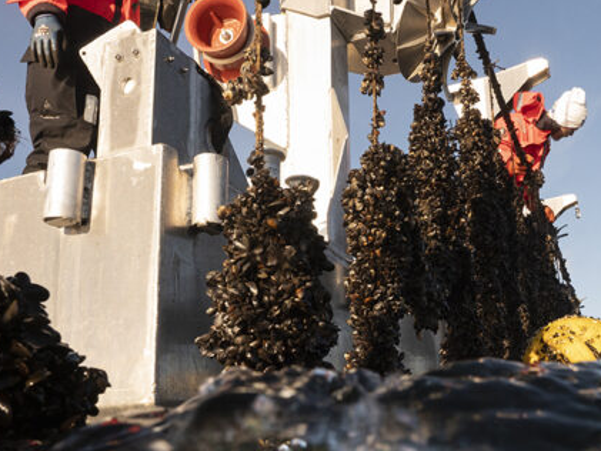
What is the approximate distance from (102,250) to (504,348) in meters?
3.44

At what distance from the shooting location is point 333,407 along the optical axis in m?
2.55

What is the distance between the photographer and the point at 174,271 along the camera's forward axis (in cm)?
399

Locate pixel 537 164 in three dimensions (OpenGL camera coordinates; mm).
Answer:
(3709, 934, -10820)

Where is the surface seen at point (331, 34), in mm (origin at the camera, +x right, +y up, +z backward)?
(407, 2173, -8548)

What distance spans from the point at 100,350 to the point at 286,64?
573 cm

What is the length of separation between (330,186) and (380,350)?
365cm

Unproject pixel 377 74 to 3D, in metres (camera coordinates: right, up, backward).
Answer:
(0.62, 1.14, -5.57)

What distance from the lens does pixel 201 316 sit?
4.08 m

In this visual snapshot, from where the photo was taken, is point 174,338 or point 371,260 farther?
point 371,260

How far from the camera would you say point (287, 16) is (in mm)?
8950

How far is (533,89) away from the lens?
1164 centimetres

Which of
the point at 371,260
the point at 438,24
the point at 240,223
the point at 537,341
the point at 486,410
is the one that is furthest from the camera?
the point at 438,24

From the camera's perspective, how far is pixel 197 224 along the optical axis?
13.4 ft

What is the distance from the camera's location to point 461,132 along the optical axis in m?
6.53

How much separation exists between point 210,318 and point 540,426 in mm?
2181

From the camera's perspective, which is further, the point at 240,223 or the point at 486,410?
the point at 240,223

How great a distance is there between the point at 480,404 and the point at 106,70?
3.42 meters

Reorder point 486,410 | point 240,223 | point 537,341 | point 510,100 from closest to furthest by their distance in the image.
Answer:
point 486,410 → point 240,223 → point 537,341 → point 510,100

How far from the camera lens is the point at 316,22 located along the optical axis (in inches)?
342

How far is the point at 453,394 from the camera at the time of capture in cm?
243

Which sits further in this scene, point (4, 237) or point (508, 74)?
point (508, 74)

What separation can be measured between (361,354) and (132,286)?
147 centimetres
